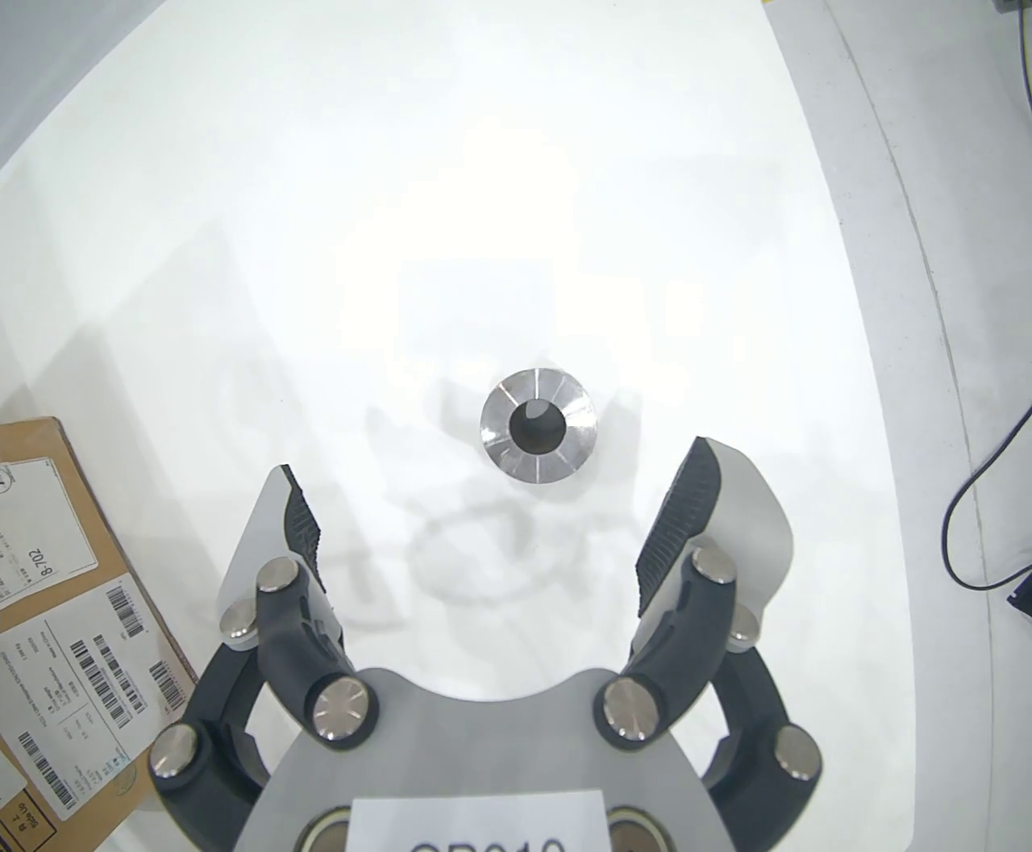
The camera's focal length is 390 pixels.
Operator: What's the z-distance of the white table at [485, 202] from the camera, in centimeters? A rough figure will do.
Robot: approx. 16 centimeters
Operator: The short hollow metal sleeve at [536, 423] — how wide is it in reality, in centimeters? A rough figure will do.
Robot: approx. 4 centimeters
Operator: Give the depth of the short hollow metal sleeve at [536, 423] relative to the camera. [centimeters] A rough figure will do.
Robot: approx. 13 centimeters
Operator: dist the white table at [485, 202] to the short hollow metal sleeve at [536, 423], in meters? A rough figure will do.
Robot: approx. 0.10 meters
